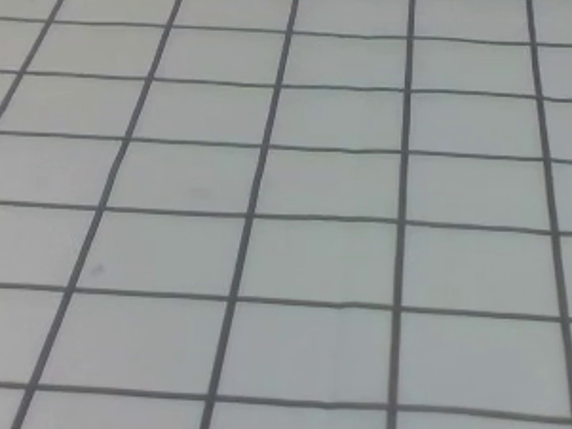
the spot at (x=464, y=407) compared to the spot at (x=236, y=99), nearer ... The spot at (x=464, y=407).
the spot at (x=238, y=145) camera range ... 15.3 inches.
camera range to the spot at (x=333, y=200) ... 14.3 inches.
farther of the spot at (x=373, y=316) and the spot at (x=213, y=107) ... The spot at (x=213, y=107).
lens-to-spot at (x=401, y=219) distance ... 14.0 inches.
